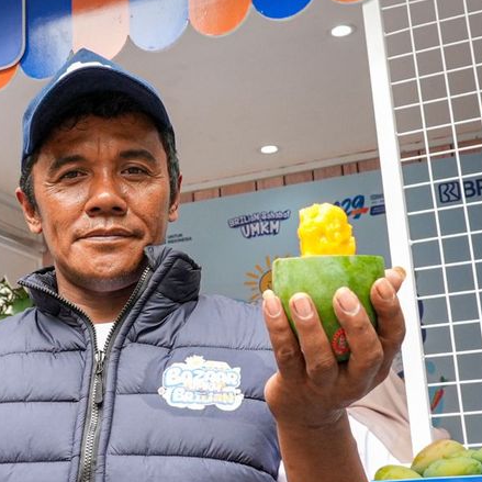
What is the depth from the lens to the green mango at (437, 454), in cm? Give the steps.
Edges: (409, 467), (461, 444)
Actual size across the view ≈ 15.5 cm
Size in pixels = √((461 − 409)² + (467 − 444)²) = 57 px
Focal length ≈ 880 px
Distance from the camera = focal length × actual size / size in pixels = 880 × 15.5 / 57 = 239.3 cm
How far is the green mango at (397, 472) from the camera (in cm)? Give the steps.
Edges: (373, 477), (422, 477)
Actual size across the view ≈ 13.2 cm
Size in pixels = 422 − 373 = 49 px
Distance from the camera = focal length × actual size / size in pixels = 880 × 13.2 / 49 = 237.1 cm
